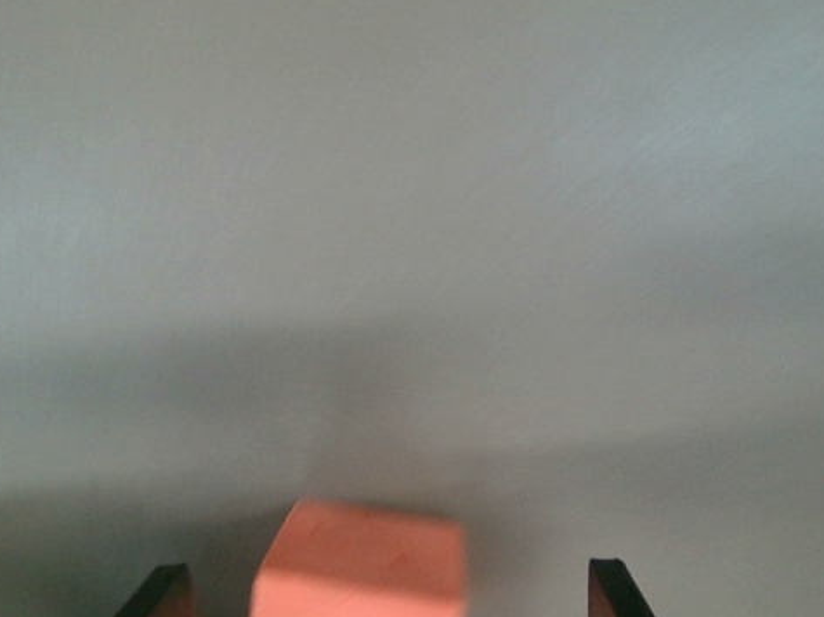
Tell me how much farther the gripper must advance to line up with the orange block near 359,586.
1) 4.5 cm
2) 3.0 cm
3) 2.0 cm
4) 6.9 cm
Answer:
2)
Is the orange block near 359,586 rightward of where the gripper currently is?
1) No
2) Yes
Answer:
1)
